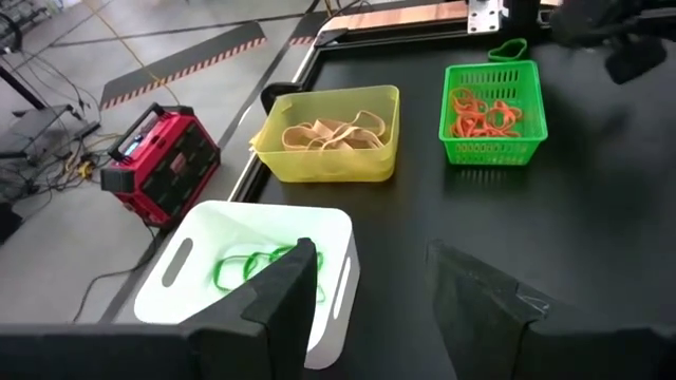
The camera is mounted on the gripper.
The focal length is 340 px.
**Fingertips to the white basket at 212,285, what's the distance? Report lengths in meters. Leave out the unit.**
0.346

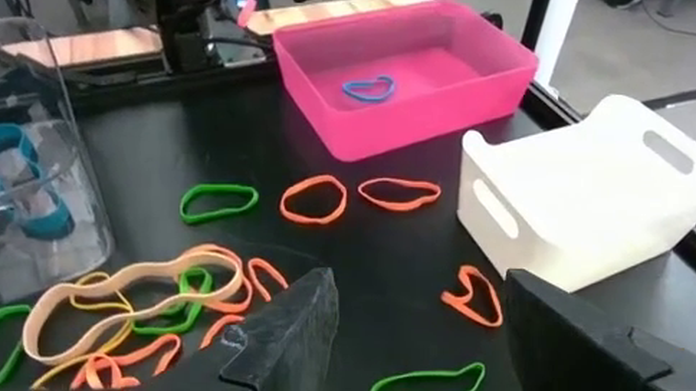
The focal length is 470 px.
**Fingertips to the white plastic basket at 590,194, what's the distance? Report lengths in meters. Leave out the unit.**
0.394

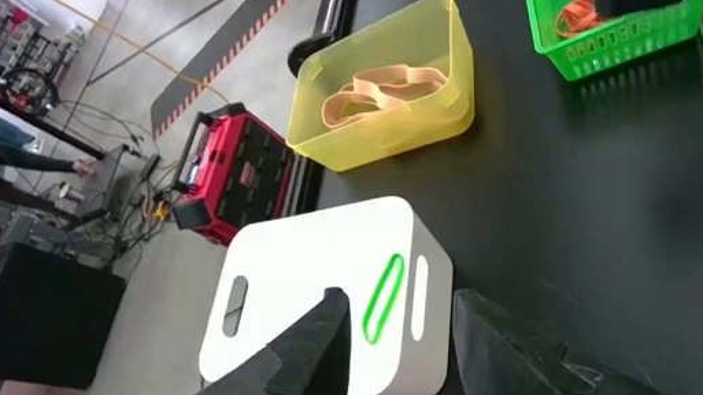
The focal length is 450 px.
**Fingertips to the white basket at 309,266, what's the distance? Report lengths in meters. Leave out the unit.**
0.332

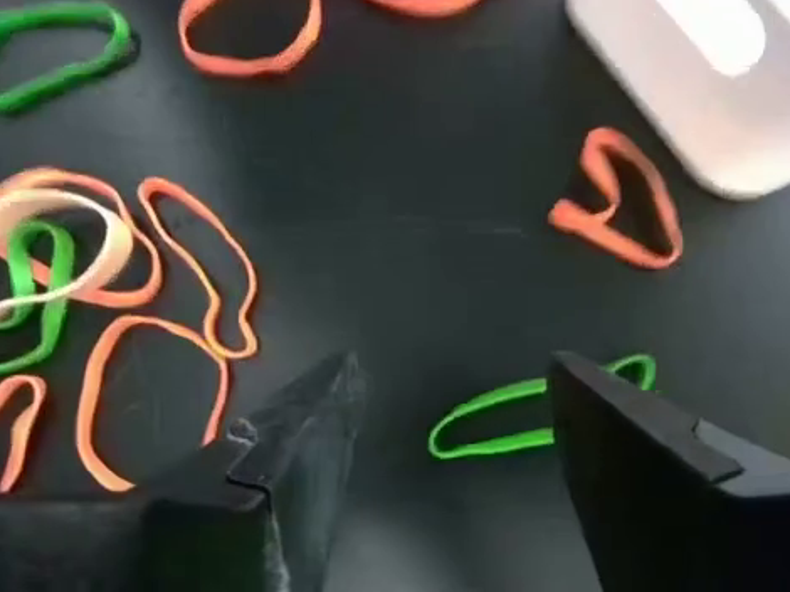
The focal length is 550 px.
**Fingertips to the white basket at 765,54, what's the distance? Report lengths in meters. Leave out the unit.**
0.128

